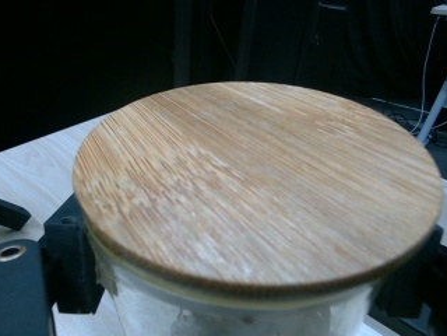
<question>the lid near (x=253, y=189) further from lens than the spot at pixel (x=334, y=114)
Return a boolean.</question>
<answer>false</answer>
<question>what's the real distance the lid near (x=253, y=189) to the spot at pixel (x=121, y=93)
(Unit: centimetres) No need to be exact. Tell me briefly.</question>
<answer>Around 145 cm.</answer>
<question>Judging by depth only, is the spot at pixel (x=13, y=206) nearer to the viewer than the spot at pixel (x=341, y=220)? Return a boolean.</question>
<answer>false</answer>
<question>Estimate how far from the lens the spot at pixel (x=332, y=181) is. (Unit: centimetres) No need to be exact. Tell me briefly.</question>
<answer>I'd say 7 cm.</answer>
